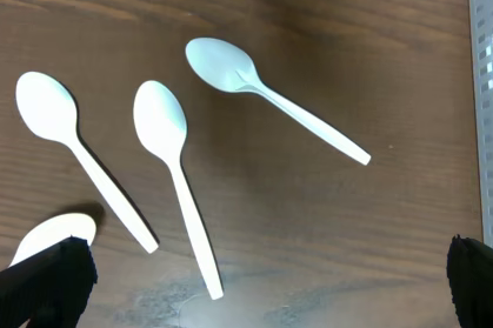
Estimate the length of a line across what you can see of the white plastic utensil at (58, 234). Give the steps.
Real size: about 5.6 cm
Opposite edges: (19, 245), (95, 224)
Size in the image = sqrt((95 - 19)^2 + (245 - 224)^2) = 79 px
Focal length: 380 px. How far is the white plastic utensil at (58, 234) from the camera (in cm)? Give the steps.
Depth = focal length * real size / size in the image = 380 * 5.6 / 79 = 26.9 cm
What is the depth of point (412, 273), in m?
0.283
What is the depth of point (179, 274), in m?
0.273
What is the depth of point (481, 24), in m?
0.300
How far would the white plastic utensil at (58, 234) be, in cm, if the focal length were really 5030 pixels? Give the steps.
Depth = focal length * real size / size in the image = 5030 * 5.6 / 79 = 356.6 cm
